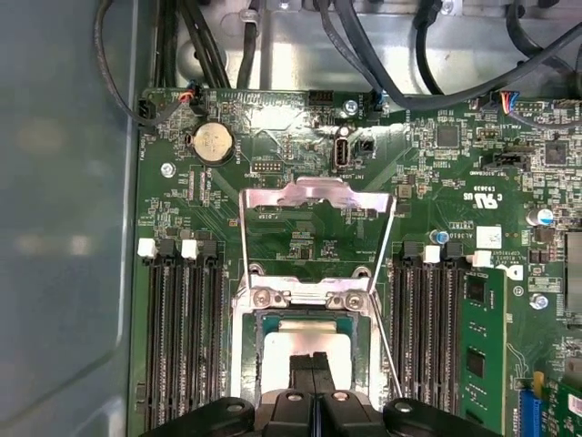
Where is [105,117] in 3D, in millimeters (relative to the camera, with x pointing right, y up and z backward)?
(-81, 46, -159)

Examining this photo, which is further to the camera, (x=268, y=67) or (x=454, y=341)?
(x=268, y=67)

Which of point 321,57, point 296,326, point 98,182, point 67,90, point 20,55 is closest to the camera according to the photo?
point 20,55

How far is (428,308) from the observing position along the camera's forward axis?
182mm

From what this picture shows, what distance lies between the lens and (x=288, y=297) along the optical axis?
18.0 centimetres

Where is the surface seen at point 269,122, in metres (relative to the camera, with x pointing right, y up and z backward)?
(-0.010, 0.052, -0.189)

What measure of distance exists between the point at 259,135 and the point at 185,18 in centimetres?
8.1

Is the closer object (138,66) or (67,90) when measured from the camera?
(67,90)

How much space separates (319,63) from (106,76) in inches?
4.43

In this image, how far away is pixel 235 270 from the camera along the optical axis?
18.6 centimetres

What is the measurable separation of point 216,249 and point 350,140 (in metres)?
0.09

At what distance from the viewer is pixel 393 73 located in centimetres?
20.6

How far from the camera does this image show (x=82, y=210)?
0.14 meters

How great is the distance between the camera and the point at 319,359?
148 millimetres

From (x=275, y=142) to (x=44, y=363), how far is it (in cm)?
13.6

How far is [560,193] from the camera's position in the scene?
18.8 cm

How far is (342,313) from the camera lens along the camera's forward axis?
0.594 feet
